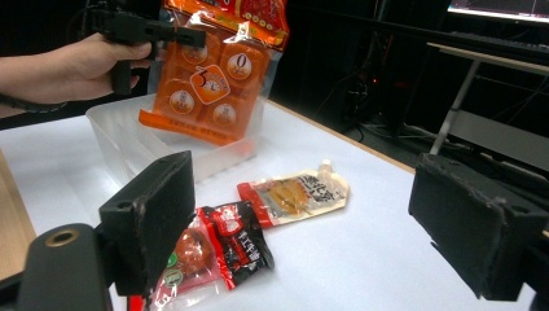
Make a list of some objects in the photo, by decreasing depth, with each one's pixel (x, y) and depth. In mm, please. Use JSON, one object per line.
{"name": "clear plastic bin", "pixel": [127, 147], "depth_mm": 446}
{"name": "clear spouted food pouch", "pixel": [303, 195], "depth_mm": 396}
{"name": "red snack packet", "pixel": [192, 264], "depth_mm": 283}

